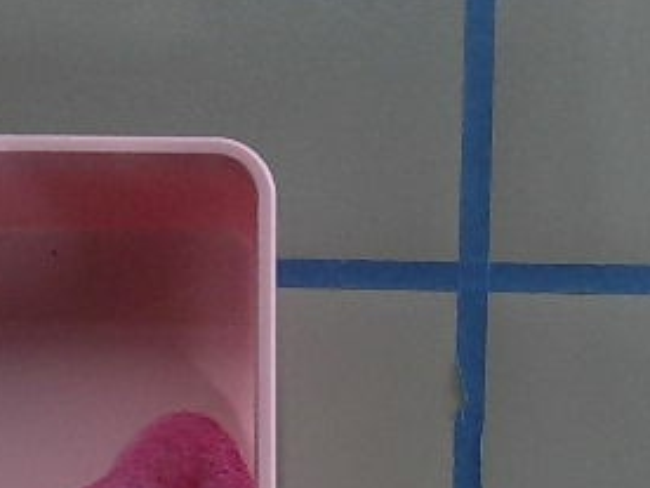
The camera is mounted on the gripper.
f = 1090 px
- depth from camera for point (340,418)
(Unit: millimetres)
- 367 mm.
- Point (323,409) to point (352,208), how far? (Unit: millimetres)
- 69 mm.
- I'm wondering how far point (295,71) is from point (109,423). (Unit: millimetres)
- 135 mm.
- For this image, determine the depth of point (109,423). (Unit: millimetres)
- 362 mm.
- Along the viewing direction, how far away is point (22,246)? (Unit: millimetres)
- 367 mm.
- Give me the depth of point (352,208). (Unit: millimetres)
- 374 mm.
